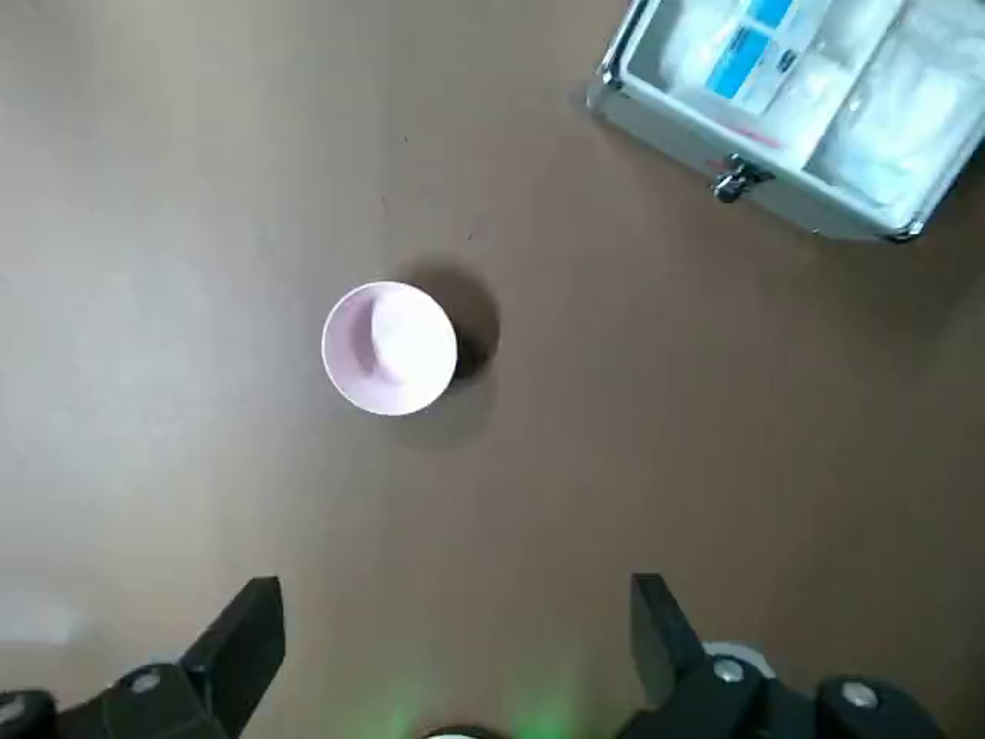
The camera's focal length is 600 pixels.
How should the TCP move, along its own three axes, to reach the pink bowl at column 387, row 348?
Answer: 95 millimeters to the left, 29 millimeters up and 415 millimeters forward from the fingertips.
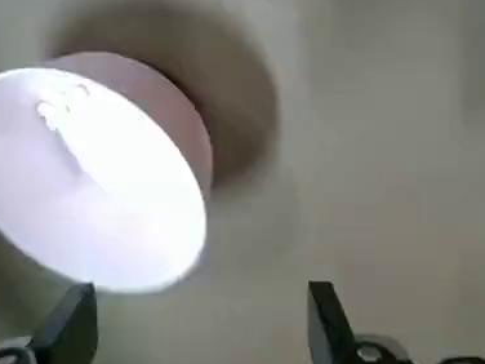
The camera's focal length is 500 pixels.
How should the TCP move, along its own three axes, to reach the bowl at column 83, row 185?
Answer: 69 millimeters to the left, 10 millimeters up and 105 millimeters forward from the fingertips.
